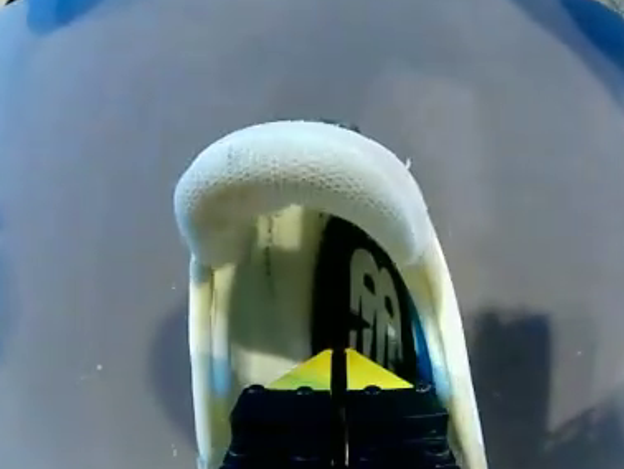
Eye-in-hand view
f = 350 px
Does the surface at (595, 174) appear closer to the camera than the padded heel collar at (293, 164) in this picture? No
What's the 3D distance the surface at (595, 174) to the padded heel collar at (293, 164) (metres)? Approx. 0.203 metres
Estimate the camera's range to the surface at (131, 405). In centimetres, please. Approx. 17.0 centimetres
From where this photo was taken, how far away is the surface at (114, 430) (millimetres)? Approx. 169 millimetres
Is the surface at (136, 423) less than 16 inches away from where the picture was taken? Yes
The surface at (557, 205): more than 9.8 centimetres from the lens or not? Yes
